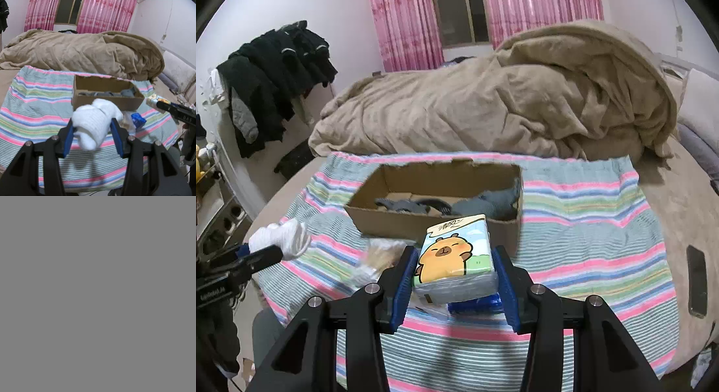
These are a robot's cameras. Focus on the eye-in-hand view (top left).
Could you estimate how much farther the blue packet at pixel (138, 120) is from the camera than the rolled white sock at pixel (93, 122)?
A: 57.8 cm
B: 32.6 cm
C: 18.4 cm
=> C
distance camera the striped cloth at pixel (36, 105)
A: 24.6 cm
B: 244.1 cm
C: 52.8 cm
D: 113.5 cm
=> A
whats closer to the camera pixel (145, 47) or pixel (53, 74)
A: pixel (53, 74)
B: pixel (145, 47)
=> A
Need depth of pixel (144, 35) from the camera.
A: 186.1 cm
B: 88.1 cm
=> A
